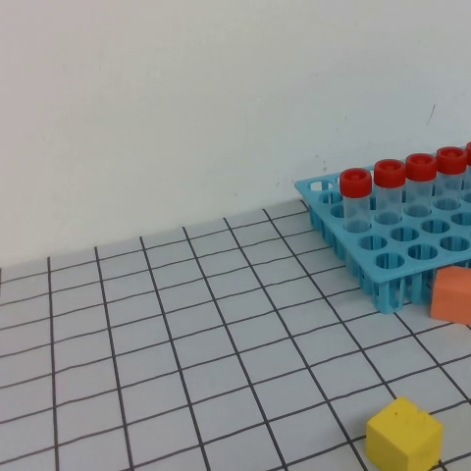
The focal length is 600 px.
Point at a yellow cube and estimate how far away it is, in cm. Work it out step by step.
Pixel: (406, 434)
Endpoints: (366, 433), (443, 433)
Size in pixels = 443 - 366 = 77 px
Real size ≈ 4.7 cm
Depth = focal length · real size / size in pixels = 600 · 4.7 / 77 = 36.6 cm
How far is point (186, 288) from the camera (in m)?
0.55
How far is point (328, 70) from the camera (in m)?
0.64
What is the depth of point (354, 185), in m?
0.53
